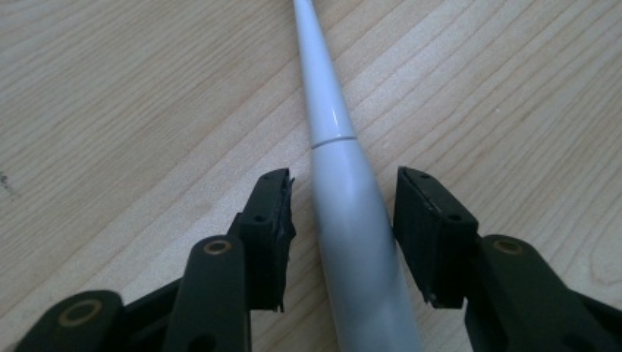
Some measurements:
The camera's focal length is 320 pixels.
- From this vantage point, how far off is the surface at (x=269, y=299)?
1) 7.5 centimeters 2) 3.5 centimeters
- 1)
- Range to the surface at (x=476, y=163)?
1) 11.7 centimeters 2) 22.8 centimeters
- 1)
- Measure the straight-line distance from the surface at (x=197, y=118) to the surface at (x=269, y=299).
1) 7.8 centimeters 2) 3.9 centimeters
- 1)
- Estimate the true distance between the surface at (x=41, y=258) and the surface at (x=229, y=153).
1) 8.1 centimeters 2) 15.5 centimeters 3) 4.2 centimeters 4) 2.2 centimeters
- 1)
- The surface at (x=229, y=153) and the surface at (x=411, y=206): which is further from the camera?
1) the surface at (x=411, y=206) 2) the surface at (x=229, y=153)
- 2)
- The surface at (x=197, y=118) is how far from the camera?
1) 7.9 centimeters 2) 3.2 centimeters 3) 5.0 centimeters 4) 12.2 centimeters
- 4)
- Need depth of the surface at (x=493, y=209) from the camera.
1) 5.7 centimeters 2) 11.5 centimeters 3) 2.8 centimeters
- 2)
